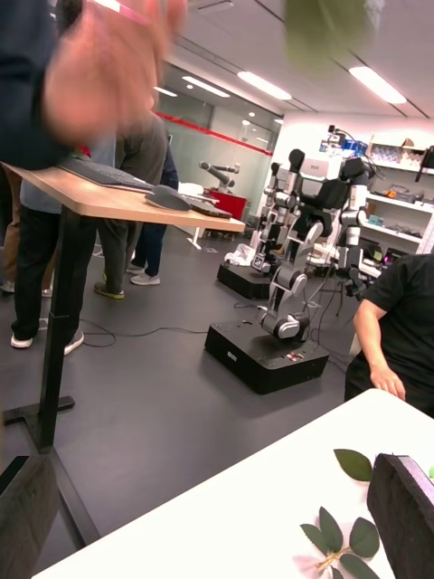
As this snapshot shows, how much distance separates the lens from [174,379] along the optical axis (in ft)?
6.63

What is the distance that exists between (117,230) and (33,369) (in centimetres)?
117.7

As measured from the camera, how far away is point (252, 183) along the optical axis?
5.63 meters

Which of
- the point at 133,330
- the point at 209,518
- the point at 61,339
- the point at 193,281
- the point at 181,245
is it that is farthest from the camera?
the point at 181,245

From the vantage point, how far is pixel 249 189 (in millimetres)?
5655

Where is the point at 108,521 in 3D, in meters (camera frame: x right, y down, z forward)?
(-0.353, 0.773, 1.168)

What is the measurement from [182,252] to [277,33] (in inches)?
106.01

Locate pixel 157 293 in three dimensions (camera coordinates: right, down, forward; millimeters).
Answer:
(-514, 35, 3191)

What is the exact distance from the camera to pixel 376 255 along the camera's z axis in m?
3.20

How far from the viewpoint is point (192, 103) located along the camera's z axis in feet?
17.25

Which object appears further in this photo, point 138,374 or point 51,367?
point 138,374

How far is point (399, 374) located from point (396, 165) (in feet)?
14.36

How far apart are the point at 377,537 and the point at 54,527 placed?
1041 mm

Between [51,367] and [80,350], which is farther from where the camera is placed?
[80,350]

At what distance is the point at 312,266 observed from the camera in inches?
189.02

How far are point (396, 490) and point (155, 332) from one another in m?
2.46

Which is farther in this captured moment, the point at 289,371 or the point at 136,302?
the point at 136,302

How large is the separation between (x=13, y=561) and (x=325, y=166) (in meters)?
2.19

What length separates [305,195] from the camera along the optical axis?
2111mm

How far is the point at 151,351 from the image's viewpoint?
7.328 ft

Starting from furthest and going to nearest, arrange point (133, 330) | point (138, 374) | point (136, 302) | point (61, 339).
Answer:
1. point (136, 302)
2. point (133, 330)
3. point (138, 374)
4. point (61, 339)

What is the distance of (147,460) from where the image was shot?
144.2 cm

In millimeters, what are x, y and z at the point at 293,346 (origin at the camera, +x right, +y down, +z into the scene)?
(537, 388, 2437)
